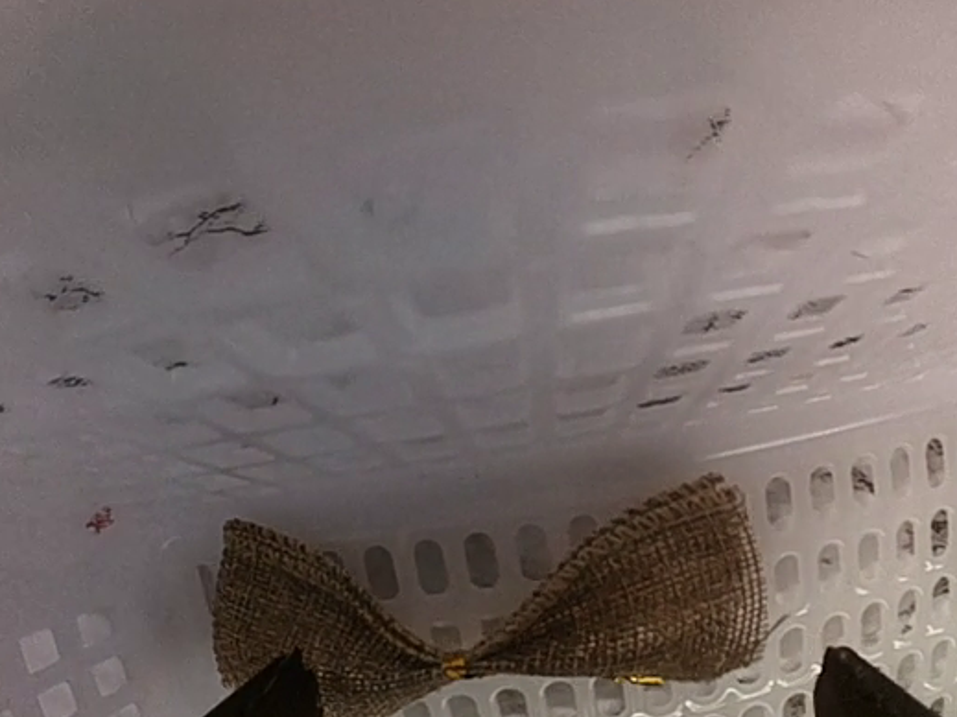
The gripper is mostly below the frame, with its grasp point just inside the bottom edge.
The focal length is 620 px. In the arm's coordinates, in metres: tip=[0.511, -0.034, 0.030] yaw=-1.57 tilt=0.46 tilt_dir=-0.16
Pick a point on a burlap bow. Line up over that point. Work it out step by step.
Burlap bow: at (661, 598)
Going straight down, the gripper lands at: (563, 685)
Error right in the image ≈ 0.016 m
Error up in the image ≈ 0.015 m
Image right, in the arm's axes = (cos(yaw), sin(yaw)) = (cos(-1.57), sin(-1.57)) = (0.001, -1.000)
Image up, in the arm's axes = (-sin(yaw), cos(yaw)) = (1.000, 0.001)
Move = error right · image right + error up · image up = 0.016 · (0.001, -1.000) + 0.015 · (1.000, 0.001) = (0.015, -0.016) m
Goal = tip + move = (0.511, -0.034) + (0.015, -0.016) = (0.526, -0.050) m
Distance to move = √(0.015² + (-0.016)²) = 0.022 m
Lined up to begin with (within 0.02 m)? 0.022 ≥ 0.02, so no
